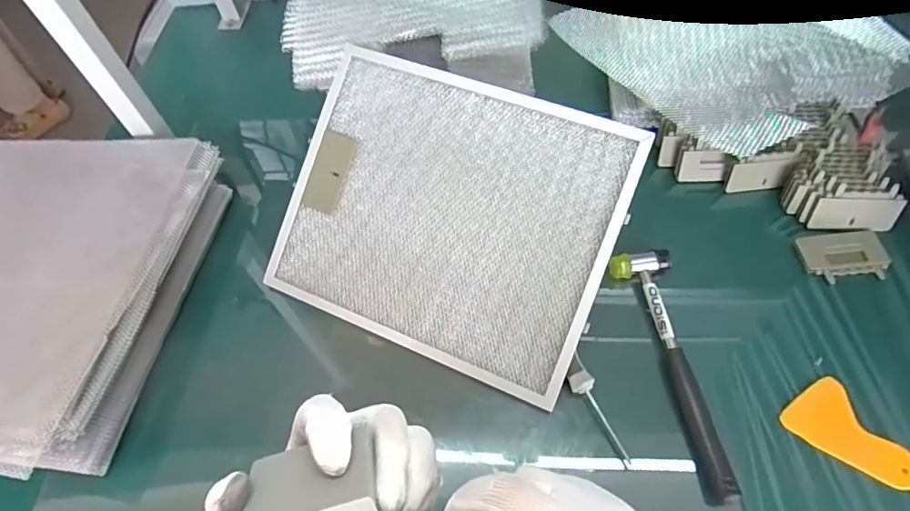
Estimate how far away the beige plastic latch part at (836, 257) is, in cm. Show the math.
Endpoints: (801, 261), (887, 253)
Actual size ≈ 9.3 cm
Size in the image = √((887 - 801)² + (261 - 253)²) = 86 px
Focal length ≈ 510 px
Distance from the camera = focal length × actual size / size in the image = 510 × 9.3 / 86 = 55.2 cm
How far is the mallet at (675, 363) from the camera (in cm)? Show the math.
Endpoints: (635, 252), (711, 505)
Actual size ≈ 25.4 cm
Size in the image = √((711 - 635)² + (505 - 252)²) = 264 px
Distance from the camera = focal length × actual size / size in the image = 510 × 25.4 / 264 = 49.1 cm
